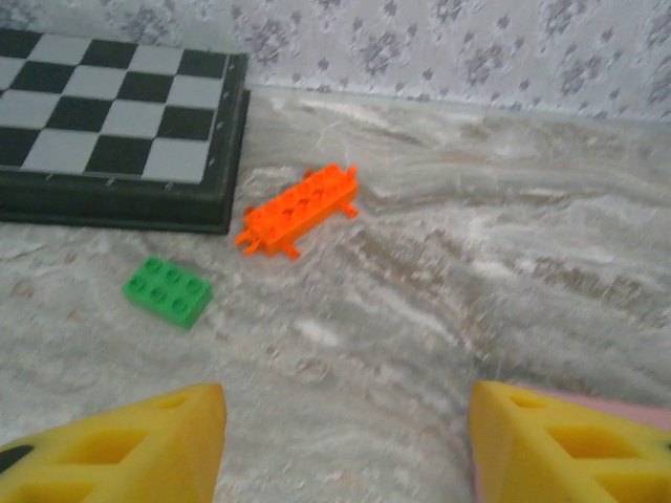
Input: Could you figure out which of the spot at (x=352, y=42) and the spot at (x=479, y=327) is farther away?
Output: spot at (x=352, y=42)
Input: how far is it the spot at (x=646, y=327) to the spot at (x=623, y=324)
I need it in centimeters. Leave out the unit.
Output: 2.0
Input: Work out how far the spot at (x=602, y=392) is from the camera's viewpoint. I need it in centimeters. Leave out the unit.
Output: 29.3
Input: camera to the spot at (x=355, y=277) distance pls
I need it in centimeters. Leave out the unit.
Output: 31.7
Input: Give me the depth of the spot at (x=646, y=327). I need it in centimeters. Leave out the unit.
Output: 32.8
